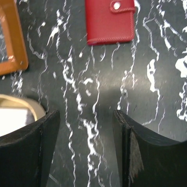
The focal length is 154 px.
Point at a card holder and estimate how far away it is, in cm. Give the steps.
Location: (110, 21)
Edge pixels: (86, 22), (134, 22)
Span in the image = 134 − 86 = 48 px
Real span ≈ 7.7 cm
Distance from the camera = focal length × real span ÷ span in the image = 154 × 7.7 ÷ 48 = 24.7 cm
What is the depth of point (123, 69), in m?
0.260
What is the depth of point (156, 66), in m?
0.253
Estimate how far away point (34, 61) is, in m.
0.280
